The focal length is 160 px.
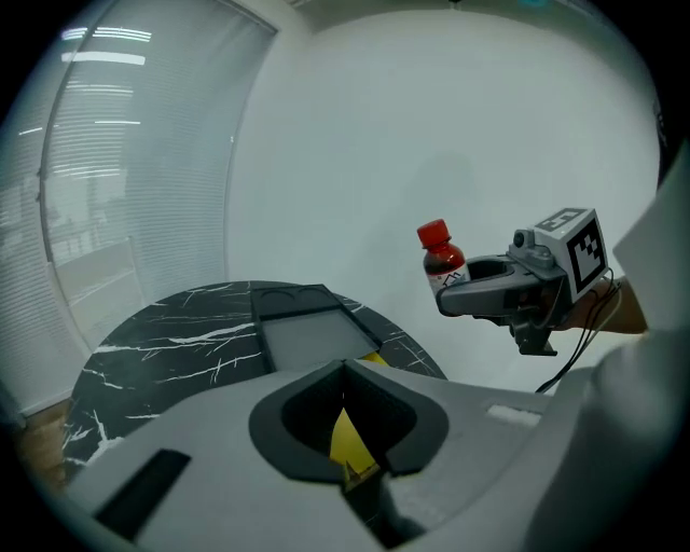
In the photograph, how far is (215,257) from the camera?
0.97 metres

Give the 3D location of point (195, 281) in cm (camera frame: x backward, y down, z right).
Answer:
(-88.5, 3.7, -102.1)

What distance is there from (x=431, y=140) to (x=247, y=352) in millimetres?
934

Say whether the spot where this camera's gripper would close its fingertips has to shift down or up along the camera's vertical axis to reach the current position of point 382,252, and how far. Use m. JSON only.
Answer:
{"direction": "up", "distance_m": 0.160}

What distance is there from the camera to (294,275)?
1.00m

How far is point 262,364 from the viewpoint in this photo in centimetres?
27.4

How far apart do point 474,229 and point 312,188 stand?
0.80m

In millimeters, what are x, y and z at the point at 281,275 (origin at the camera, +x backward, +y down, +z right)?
(-1061, -7, -426)

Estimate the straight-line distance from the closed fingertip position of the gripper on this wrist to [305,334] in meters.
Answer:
0.22

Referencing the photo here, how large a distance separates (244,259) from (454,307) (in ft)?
4.66

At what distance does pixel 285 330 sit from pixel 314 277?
64.2 centimetres

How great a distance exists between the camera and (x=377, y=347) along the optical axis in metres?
0.30

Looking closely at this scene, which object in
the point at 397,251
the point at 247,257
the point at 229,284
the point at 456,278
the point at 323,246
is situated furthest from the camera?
the point at 247,257

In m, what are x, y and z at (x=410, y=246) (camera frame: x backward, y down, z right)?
(-0.654, -0.128, 0.276)

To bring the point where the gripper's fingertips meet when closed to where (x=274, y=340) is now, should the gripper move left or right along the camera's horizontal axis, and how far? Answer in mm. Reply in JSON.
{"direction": "left", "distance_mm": 134}

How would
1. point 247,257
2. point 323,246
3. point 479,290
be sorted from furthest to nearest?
point 247,257 > point 323,246 > point 479,290

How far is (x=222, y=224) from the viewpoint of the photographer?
0.93m

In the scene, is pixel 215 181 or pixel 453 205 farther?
pixel 215 181

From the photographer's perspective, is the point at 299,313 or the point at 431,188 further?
the point at 431,188

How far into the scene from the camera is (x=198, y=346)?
255mm

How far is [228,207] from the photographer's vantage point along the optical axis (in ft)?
3.11

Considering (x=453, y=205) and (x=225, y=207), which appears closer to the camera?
(x=453, y=205)

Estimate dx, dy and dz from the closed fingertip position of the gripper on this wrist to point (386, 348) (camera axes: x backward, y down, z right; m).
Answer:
(-0.278, 0.131, 0.098)

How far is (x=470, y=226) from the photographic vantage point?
1.714ft

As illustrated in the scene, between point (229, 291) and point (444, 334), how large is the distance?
2.837ft

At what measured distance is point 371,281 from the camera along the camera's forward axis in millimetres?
770

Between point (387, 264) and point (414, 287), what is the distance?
155 mm
